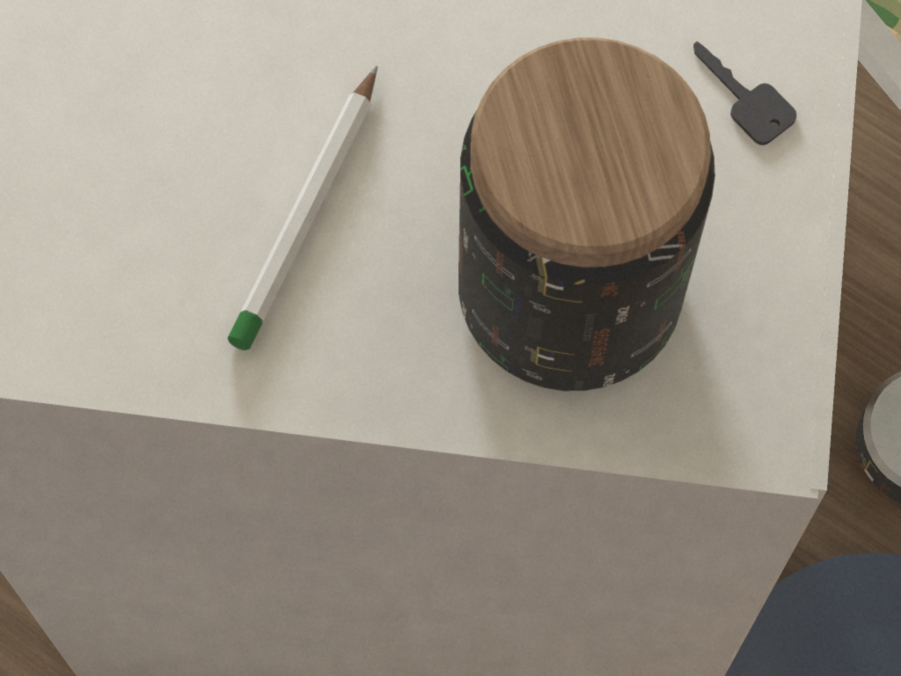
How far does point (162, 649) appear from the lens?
125.5 centimetres

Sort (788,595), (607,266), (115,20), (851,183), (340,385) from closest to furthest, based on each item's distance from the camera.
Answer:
(607,266) → (340,385) → (115,20) → (788,595) → (851,183)

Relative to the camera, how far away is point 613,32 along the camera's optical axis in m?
0.92

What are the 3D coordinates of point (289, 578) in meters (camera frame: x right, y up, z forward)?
(-0.077, -0.115, 1.066)

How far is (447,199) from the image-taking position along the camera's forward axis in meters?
0.89

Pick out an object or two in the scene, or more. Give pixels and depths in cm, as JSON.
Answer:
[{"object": "key", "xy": [751, 102], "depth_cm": 90.1}]

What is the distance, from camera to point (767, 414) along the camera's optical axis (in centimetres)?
85.8

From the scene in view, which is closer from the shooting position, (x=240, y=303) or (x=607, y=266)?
(x=607, y=266)

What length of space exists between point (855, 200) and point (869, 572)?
258mm

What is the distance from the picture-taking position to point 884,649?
4.492 feet

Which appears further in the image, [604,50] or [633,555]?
[633,555]

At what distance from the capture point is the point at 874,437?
1385mm

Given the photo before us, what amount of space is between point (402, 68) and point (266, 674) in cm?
48.9

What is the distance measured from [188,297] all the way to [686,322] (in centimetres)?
19.5

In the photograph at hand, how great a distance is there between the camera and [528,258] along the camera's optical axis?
2.472ft

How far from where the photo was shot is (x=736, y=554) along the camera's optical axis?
0.93m

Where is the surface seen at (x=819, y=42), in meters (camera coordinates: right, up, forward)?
(0.151, 0.121, 0.914)

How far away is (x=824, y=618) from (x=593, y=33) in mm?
570
